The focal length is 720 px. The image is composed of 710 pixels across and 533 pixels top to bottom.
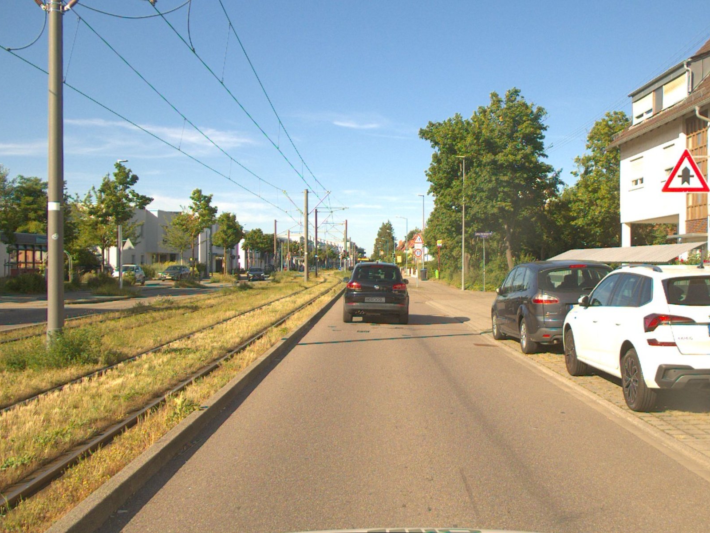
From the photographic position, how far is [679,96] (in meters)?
28.0

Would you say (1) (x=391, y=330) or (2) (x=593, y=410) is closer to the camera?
(2) (x=593, y=410)

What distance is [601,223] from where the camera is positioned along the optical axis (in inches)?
1910

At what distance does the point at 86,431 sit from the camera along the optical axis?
686cm

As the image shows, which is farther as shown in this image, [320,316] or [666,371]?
[320,316]

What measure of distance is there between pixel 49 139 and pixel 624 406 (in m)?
9.19

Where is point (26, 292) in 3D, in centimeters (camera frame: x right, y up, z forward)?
(-1678, -126, 3749)

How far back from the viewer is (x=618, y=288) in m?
8.59

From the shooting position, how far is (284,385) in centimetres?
922

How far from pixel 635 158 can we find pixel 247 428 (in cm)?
2953

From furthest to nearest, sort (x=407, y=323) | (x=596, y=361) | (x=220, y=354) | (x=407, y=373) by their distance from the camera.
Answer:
(x=407, y=323) > (x=220, y=354) > (x=407, y=373) > (x=596, y=361)

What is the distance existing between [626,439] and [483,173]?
133ft

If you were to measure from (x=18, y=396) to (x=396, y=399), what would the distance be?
4449mm

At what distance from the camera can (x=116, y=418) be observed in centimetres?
763

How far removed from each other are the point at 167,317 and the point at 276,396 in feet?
47.1

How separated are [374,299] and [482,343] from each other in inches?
187

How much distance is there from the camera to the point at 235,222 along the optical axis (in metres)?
71.2

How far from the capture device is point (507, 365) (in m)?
11.5

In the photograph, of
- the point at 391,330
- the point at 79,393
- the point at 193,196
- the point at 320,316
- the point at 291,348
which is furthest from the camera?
the point at 193,196

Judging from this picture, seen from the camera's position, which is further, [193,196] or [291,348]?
[193,196]

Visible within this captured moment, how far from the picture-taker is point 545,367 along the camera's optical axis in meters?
11.1

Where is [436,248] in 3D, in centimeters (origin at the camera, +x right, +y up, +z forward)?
(784, 164, 6845)

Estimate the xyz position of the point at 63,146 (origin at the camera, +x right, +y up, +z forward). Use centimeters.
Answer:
(-456, 180, 1143)
